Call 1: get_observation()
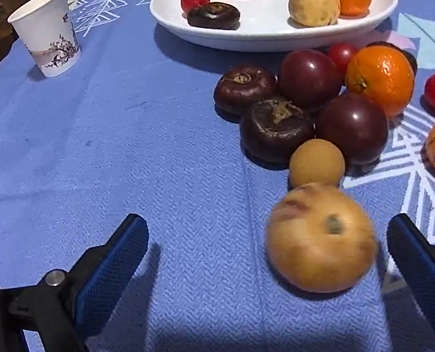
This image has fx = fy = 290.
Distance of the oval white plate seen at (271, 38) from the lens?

~7.0in

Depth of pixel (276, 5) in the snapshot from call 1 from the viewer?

~10.5in

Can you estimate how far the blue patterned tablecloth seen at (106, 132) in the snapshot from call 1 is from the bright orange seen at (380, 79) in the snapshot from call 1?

~7.3in

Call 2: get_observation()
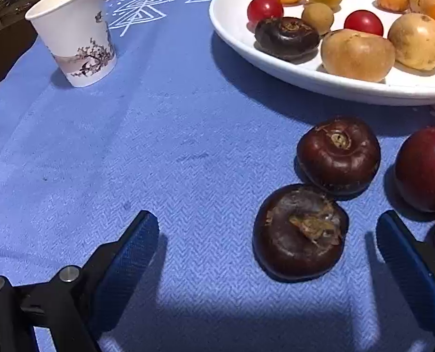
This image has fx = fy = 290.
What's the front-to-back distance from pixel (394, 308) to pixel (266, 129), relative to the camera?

~2.7in

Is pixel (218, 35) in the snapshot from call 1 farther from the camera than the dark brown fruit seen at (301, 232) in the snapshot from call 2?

Yes

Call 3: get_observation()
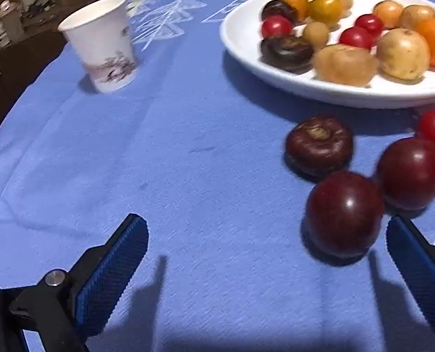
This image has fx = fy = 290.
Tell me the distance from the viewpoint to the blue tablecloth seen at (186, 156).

~7.8in

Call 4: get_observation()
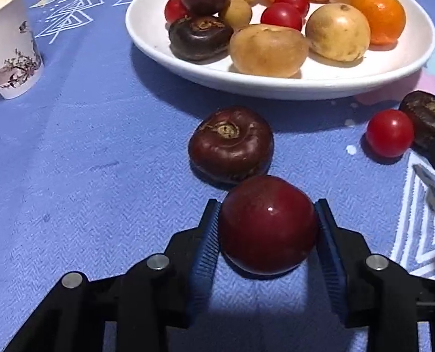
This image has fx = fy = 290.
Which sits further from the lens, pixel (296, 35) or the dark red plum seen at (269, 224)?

Pixel (296, 35)

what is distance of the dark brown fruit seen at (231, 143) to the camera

~5.4in

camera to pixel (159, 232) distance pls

~5.3in

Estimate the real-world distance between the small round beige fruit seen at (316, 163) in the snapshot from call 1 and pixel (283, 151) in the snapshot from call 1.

~0.9in

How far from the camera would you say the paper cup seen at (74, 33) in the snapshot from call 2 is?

~7.6in

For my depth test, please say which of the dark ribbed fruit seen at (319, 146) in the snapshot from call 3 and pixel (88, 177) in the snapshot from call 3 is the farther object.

Pixel (88, 177) in the snapshot from call 3

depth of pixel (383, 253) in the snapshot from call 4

~4.6in

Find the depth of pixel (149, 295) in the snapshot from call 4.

~2.8in

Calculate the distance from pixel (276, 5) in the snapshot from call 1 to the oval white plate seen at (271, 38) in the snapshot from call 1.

~5.0in

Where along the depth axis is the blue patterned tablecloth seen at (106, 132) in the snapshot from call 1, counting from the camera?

~7.9in

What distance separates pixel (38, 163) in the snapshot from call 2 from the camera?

~7.3in

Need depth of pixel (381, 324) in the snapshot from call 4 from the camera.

~2.1in

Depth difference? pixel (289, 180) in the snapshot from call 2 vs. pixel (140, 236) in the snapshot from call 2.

~1.6in

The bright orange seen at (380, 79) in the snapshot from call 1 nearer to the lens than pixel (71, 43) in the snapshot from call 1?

Yes

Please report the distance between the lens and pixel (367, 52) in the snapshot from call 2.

~5.3in

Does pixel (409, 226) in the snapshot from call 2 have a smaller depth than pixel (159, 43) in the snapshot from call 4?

Yes

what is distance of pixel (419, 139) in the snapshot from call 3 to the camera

~4.9in

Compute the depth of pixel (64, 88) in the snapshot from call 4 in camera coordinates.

~8.1in

